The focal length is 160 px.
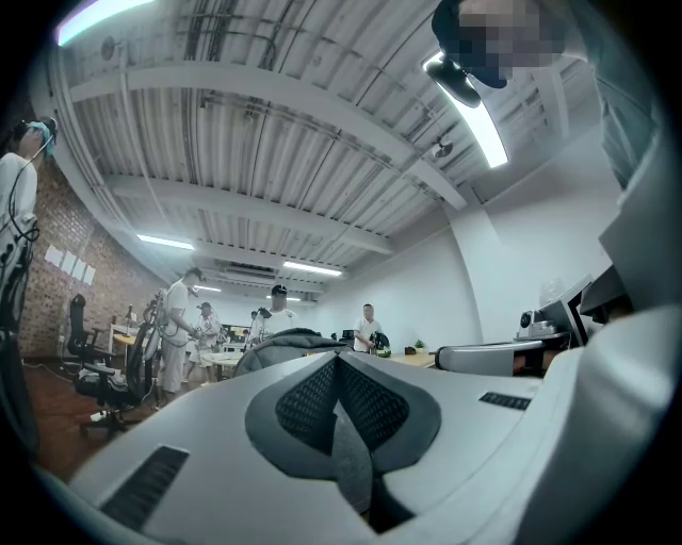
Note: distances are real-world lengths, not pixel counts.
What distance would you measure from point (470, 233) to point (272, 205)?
2914 mm

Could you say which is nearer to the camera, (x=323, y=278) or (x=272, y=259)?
(x=272, y=259)

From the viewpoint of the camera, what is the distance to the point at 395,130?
135.6 cm

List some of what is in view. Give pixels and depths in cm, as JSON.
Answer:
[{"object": "backpack", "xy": [280, 344], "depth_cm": 32.3}]

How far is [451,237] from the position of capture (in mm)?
2303

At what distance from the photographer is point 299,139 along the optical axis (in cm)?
146.2

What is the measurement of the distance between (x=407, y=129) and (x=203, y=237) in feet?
13.575

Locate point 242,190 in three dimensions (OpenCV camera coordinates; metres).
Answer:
(-1.383, -1.148, 2.004)

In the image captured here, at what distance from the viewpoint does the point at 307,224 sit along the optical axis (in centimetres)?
243.6

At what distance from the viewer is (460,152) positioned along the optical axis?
1.491 meters

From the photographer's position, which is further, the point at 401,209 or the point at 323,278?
the point at 323,278

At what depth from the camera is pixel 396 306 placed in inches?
120.21

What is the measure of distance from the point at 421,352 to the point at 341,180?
9.737ft

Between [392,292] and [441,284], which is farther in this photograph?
[392,292]

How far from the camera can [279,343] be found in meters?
0.322

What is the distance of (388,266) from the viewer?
338.8 centimetres

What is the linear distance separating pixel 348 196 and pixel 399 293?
2.047 m

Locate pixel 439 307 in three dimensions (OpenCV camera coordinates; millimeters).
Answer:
(1657, 627, 2327)
